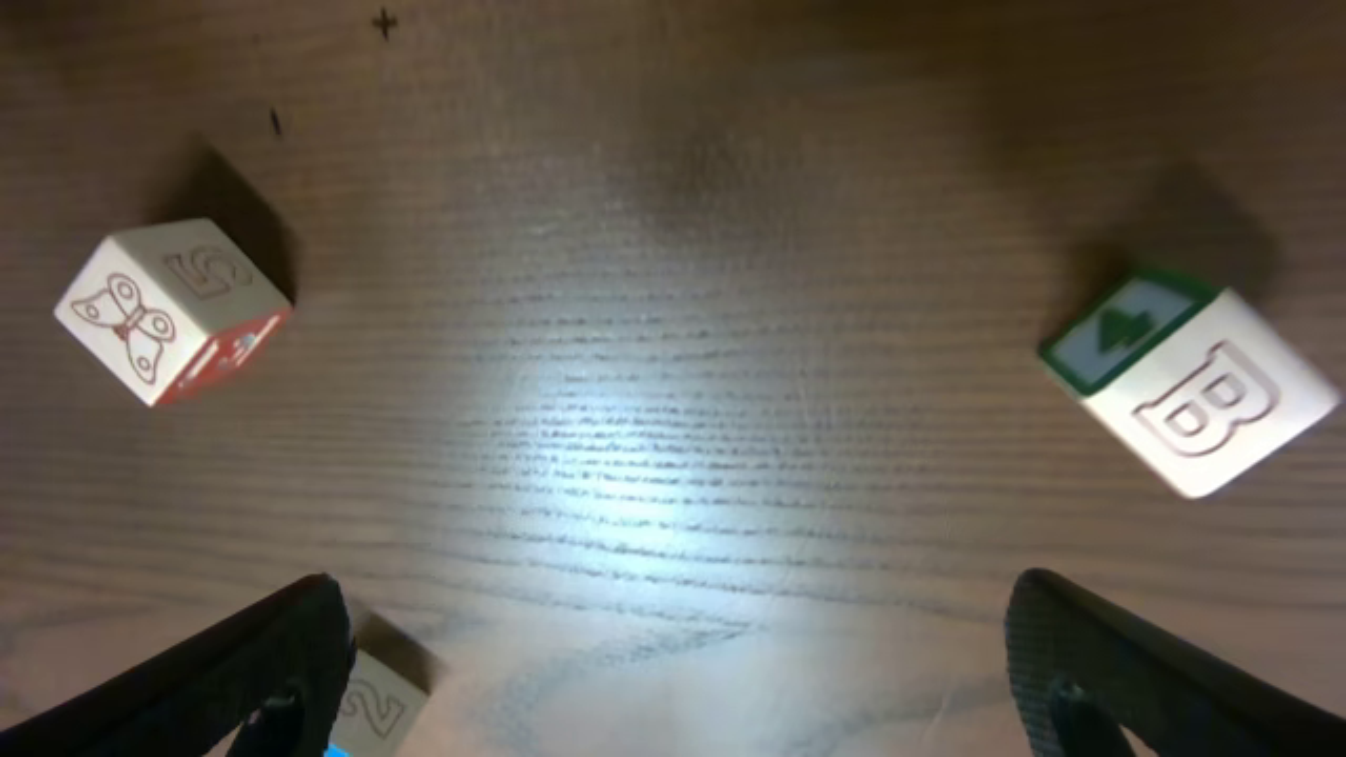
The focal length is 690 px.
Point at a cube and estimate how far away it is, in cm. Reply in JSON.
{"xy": [171, 305], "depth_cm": 15.2}
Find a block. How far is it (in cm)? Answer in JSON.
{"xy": [381, 701], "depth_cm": 20.9}
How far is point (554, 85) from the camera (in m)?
0.152
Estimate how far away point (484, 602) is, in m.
0.203
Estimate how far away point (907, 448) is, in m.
0.167
